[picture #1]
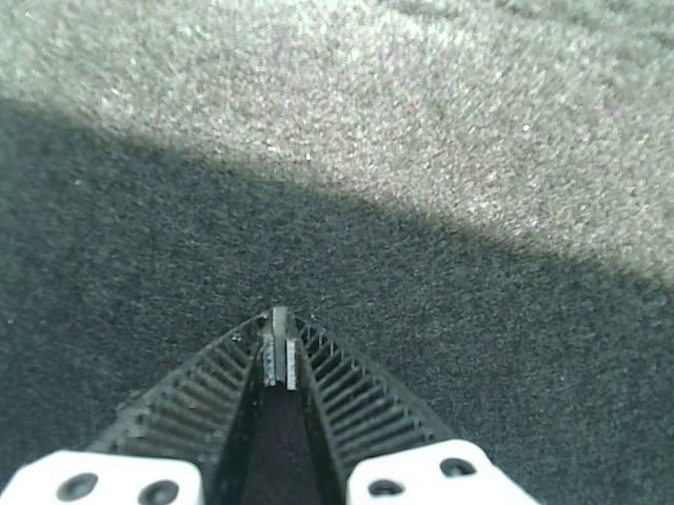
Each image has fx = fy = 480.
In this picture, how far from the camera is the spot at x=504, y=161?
Around 143 millimetres
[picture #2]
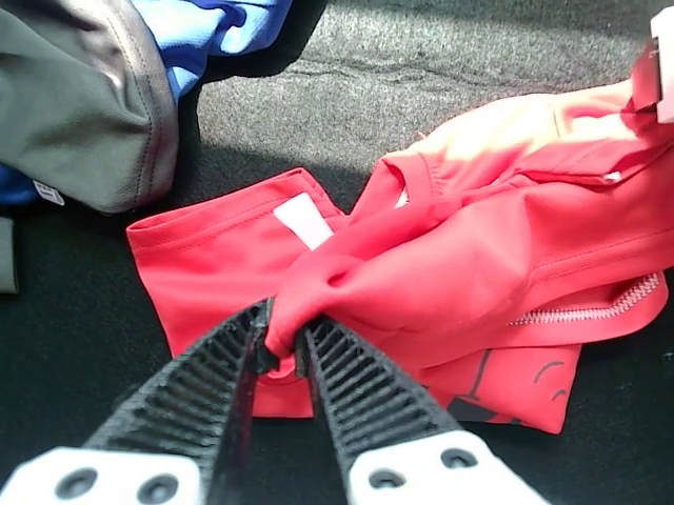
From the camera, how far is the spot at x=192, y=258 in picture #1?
Around 137 millimetres
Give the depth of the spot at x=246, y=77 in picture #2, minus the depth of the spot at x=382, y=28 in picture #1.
130 millimetres
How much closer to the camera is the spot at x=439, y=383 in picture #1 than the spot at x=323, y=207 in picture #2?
99 millimetres
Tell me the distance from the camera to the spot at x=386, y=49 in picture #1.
Around 138 millimetres
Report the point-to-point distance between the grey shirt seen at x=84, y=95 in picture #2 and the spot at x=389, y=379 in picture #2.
Around 208 millimetres
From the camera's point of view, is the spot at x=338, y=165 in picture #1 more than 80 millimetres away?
Yes
